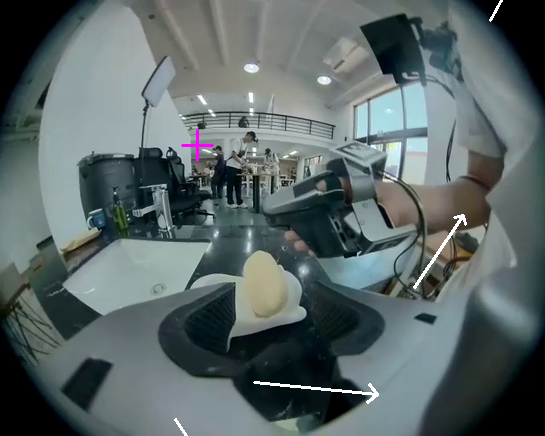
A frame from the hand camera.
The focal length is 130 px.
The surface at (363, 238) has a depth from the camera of 121 mm.
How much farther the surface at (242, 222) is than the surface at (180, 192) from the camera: 632 mm.
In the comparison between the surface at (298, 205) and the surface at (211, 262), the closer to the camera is the surface at (298, 205).
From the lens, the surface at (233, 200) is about 3033 mm away.
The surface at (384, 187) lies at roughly 136 mm from the camera.
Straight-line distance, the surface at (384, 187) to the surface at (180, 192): 2134 mm.
